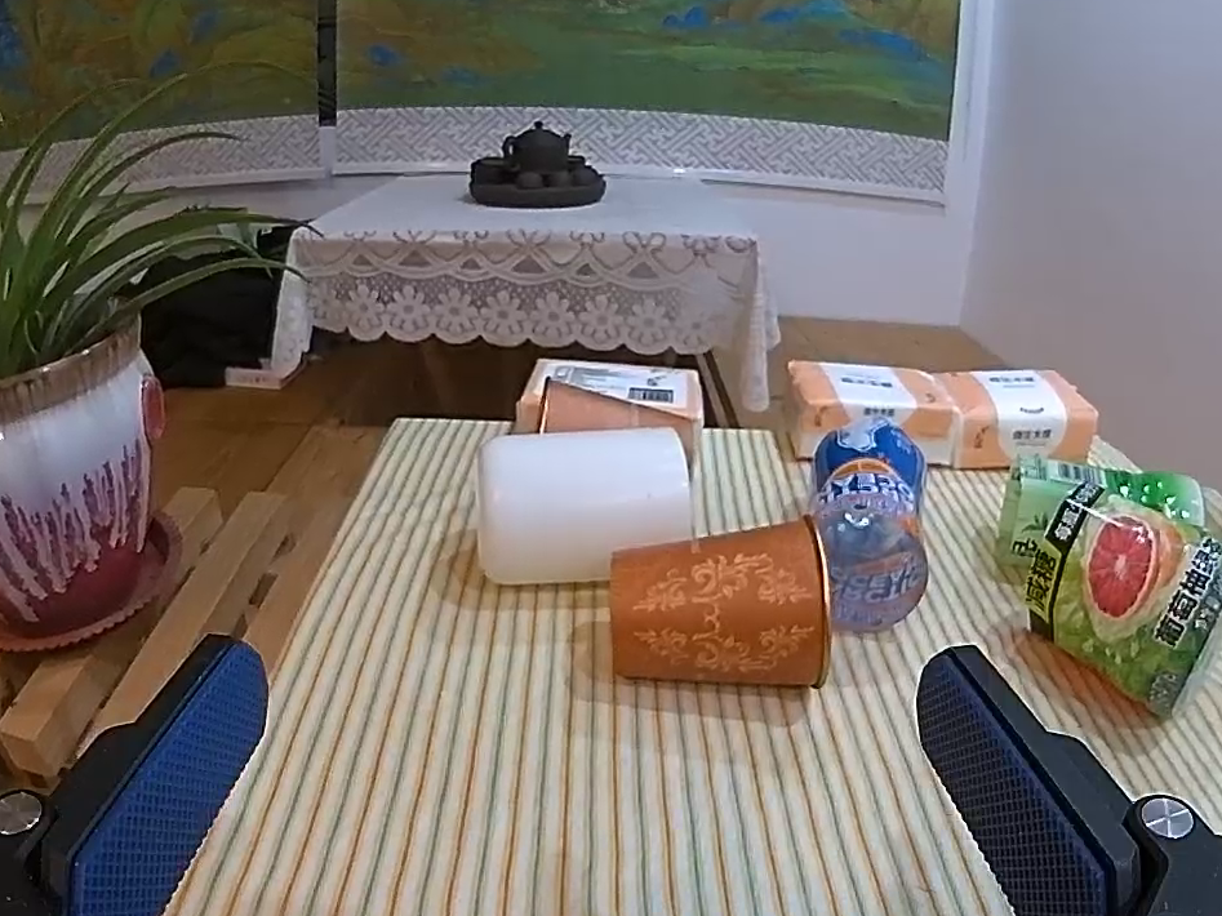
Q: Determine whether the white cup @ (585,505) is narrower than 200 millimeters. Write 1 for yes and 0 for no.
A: 1
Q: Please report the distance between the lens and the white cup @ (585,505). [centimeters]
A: 35.5 centimeters
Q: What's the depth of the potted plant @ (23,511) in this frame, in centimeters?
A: 28.6 centimeters
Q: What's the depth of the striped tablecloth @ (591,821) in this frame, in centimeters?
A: 25.8 centimeters
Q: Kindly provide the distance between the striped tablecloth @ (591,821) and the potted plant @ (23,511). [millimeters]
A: 274 millimeters
